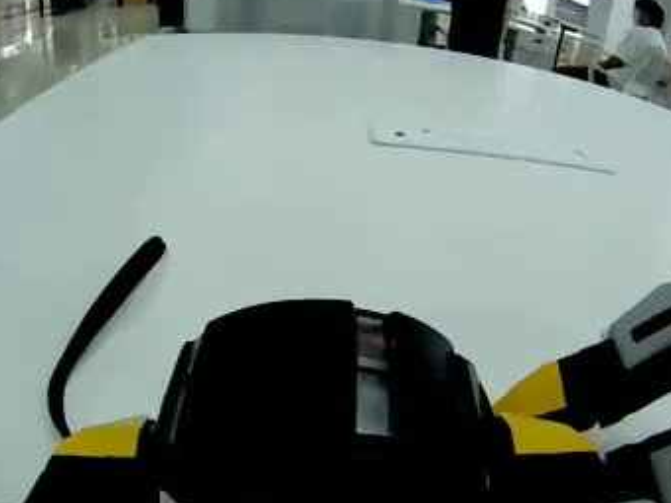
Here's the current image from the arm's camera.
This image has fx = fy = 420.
When you look at this photo, can you tell me which of the two, the surface at (156, 237) or the surface at (498, 249), is positioned farther away from the camera that took it? Use a full sentence.
Seen from the camera, of the surface at (156, 237) and the surface at (498, 249) the further one is the surface at (498, 249).
How far is it from the surface at (441, 139) over to the surface at (476, 206)? I need it in cm. A rough figure will do. Use a full sentence.
The Euclidean distance from the surface at (441, 139) to the surface at (476, 206) measures 13cm.
Quick one: depth of the surface at (314, 253)? I need it in cm. A rough figure will do. Use a full sentence.
The surface at (314, 253) lies at roughly 24cm from the camera.
